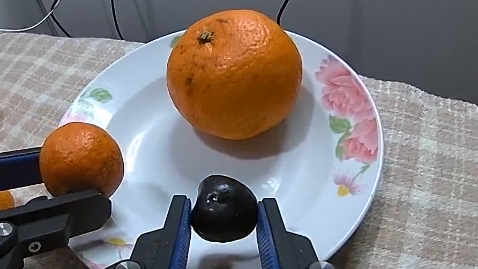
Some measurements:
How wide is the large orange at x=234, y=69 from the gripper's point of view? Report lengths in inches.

2.7 inches

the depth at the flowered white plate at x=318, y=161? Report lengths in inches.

6.3 inches

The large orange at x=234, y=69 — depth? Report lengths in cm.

15.0 centimetres

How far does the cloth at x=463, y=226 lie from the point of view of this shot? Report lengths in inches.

5.3 inches

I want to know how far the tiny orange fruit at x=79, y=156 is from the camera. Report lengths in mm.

126 millimetres

